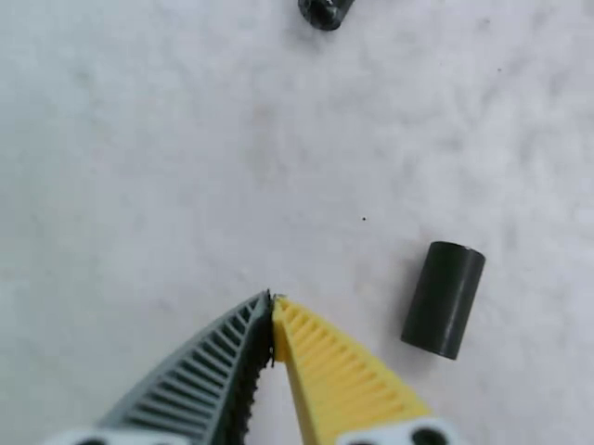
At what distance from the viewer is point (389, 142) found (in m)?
0.152

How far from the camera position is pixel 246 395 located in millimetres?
94

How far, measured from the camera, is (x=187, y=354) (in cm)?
9.5

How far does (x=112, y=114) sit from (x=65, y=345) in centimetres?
8.3

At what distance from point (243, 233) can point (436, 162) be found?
7.3 centimetres

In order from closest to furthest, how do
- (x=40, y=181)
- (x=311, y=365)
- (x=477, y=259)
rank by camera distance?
1. (x=311, y=365)
2. (x=477, y=259)
3. (x=40, y=181)

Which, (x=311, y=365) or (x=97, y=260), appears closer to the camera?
(x=311, y=365)

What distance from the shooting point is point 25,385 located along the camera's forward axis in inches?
5.40

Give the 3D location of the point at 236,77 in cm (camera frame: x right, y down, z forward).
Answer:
(-2.3, -5.5, 15.8)

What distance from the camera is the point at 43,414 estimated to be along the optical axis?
0.443ft

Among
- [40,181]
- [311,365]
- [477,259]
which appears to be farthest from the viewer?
[40,181]

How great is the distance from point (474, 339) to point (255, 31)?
13.6cm

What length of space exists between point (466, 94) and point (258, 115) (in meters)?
0.077

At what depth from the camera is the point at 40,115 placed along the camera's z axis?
15.6 cm

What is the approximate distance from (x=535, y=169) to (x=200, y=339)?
0.127m

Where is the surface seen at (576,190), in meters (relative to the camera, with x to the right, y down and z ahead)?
(0.098, -0.012, 0.148)

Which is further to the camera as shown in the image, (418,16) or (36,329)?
(418,16)

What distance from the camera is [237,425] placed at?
8.5 centimetres

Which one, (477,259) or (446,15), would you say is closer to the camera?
(477,259)

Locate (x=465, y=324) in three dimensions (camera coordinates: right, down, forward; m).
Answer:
(0.051, 0.031, 0.129)

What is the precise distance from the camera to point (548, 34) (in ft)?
0.524

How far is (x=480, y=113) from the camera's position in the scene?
0.504 feet

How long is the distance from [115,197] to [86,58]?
0.057m
